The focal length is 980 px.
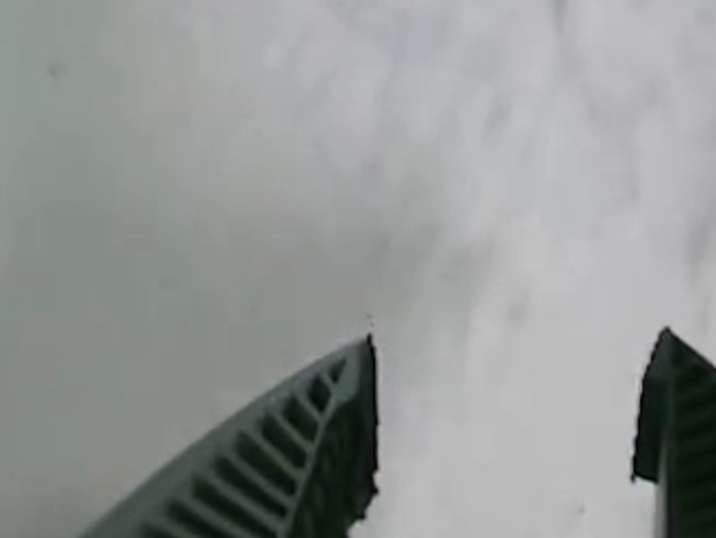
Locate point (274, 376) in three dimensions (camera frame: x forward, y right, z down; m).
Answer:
(0.175, -0.014, 0.018)

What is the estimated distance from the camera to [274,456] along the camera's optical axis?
0.10 metres

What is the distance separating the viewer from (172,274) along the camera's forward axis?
0.589 feet

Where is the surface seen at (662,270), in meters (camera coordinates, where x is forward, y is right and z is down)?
(0.167, 0.052, 0.000)

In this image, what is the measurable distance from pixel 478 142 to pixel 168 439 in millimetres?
75

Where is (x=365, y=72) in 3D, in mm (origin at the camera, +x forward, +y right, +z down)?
(178, 1, -36)

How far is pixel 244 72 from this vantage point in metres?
0.18

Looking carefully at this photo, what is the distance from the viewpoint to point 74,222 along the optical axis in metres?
0.18

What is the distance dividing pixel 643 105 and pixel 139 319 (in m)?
0.10

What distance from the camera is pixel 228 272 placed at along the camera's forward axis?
178 millimetres

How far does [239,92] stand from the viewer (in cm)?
18.1

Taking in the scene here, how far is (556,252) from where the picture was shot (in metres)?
0.17

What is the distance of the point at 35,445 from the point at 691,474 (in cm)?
12.0

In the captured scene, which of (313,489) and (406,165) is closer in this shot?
(313,489)

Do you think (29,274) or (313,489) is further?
(29,274)

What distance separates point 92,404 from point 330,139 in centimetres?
6.2

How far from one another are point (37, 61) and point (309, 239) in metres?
0.06

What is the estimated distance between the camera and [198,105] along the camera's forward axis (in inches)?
7.16

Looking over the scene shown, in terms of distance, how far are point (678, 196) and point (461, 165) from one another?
3.8 cm

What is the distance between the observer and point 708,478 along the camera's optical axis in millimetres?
98
